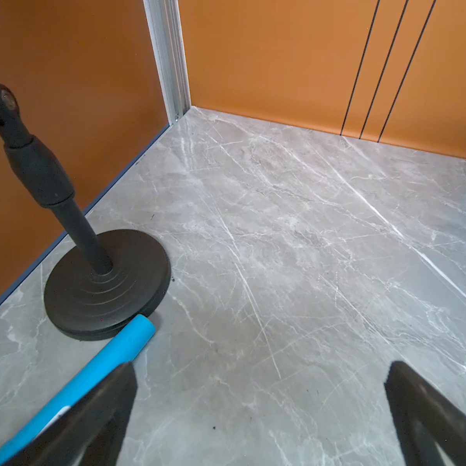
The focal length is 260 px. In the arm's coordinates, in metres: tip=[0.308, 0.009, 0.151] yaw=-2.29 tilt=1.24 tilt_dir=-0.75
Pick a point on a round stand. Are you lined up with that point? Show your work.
Round stand: at (108, 286)
Going straight down, the gripper lands at: (248, 438)
Error right in the image ≈ -0.134 m
Error up in the image ≈ 0.103 m
Image right, in the arm's axes = (cos(yaw), sin(yaw)) = (cos(-2.29), sin(-2.29)) = (-0.659, -0.752)
Image up, in the arm's axes = (-sin(yaw), cos(yaw)) = (0.752, -0.659)
Move = error right × image right + error up × image up = -0.134 × (-0.659, -0.752) + 0.103 × (0.752, -0.659) = (0.166, 0.033) m
Target = tip + move = (0.308, 0.009) + (0.166, 0.033) = (0.474, 0.042) m
Length of the move = √(0.166² + 0.033²) = 0.169 m
Lined up (within 0.02 m)? 0.169 ≥ 0.02, so no
